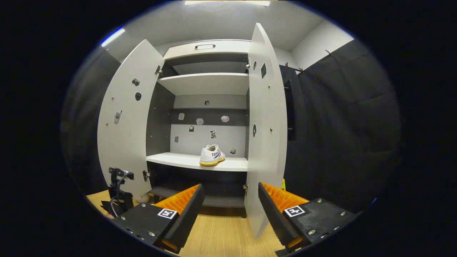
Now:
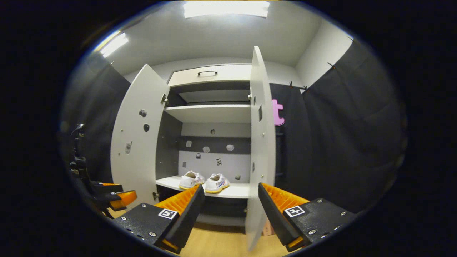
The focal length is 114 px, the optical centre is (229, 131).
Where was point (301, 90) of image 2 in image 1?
[296, 72]
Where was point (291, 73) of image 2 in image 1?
[287, 56]
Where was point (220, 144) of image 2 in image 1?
[215, 115]
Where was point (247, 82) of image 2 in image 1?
[246, 54]
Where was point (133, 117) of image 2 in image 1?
[126, 85]
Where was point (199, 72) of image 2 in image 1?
[196, 46]
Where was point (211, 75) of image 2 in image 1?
[209, 48]
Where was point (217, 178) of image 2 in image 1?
[212, 149]
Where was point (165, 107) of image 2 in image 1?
[159, 78]
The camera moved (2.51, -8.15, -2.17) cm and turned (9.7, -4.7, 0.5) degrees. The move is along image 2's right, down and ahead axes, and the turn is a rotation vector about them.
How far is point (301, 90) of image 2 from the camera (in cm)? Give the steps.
Same point in image 1: (296, 72)
Lens distortion: too large to triangulate
Depth by eye ≈ 106.3 cm
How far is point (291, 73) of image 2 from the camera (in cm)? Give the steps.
Same point in image 1: (287, 56)
Lens distortion: too large to triangulate
Depth by eye ≈ 166.3 cm
